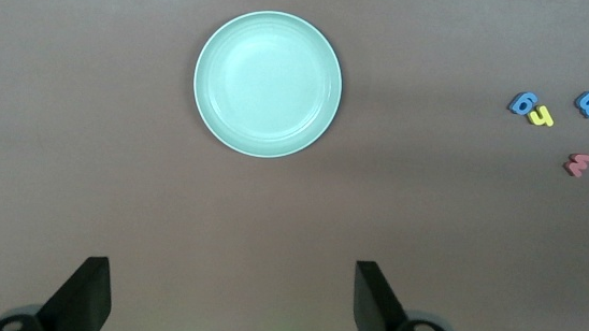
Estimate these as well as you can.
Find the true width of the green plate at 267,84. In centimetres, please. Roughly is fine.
20 centimetres

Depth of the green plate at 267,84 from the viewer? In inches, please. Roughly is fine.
23 inches

